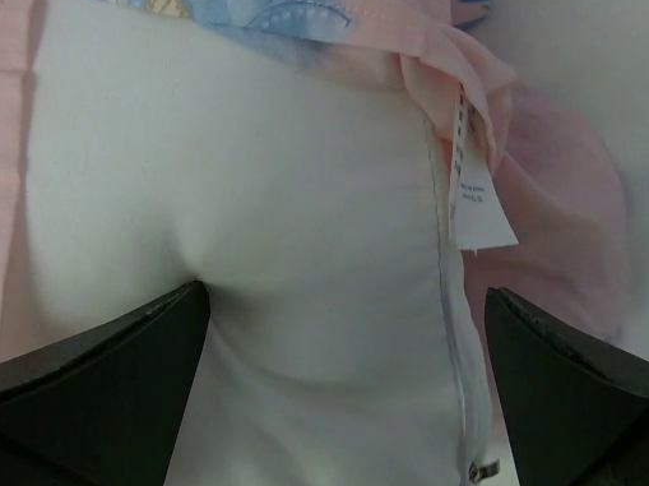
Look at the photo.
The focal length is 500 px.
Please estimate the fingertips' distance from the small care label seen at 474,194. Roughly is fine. ~5cm
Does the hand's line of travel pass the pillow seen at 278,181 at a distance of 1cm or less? no
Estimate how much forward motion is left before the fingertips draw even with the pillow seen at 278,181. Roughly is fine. ~2cm
